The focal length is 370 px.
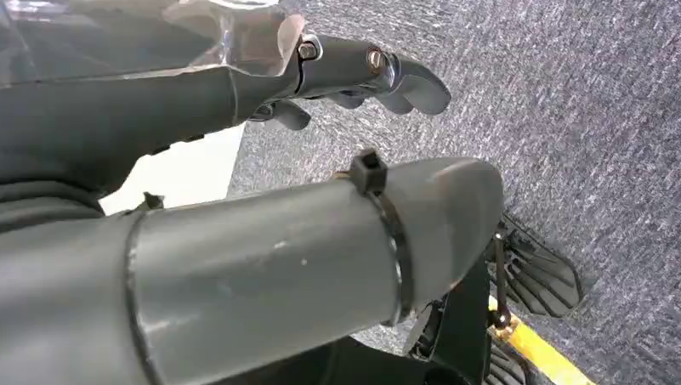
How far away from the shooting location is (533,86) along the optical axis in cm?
57.0

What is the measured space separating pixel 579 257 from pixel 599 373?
0.546 ft

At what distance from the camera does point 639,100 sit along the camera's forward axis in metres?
0.47

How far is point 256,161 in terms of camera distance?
1205mm

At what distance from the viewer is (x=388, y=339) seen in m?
0.84

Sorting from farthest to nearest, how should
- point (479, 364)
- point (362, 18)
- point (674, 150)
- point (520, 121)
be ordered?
point (362, 18)
point (520, 121)
point (674, 150)
point (479, 364)

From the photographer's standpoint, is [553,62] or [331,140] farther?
[331,140]

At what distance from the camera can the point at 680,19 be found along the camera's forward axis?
44.3cm

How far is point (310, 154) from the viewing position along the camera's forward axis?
996 mm

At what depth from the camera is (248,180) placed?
1.25m

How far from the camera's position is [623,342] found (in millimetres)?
490

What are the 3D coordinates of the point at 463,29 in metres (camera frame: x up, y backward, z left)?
(0.292, -0.658, -0.221)

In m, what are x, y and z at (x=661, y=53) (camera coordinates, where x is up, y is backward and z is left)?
(0.174, -0.455, -0.402)

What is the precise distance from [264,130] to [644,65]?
932 mm

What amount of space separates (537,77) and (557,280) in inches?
12.19

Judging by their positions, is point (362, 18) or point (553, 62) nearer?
point (553, 62)

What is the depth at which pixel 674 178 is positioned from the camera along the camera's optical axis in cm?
44.8

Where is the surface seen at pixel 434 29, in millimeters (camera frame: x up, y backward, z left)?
(310, -702, -180)

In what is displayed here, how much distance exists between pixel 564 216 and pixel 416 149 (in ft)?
0.98

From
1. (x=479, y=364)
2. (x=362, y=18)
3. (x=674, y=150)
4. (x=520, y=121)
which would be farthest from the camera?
(x=362, y=18)

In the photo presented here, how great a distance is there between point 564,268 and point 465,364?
322 mm

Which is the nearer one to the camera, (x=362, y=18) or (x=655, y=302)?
(x=655, y=302)

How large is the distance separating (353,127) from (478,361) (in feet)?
2.11
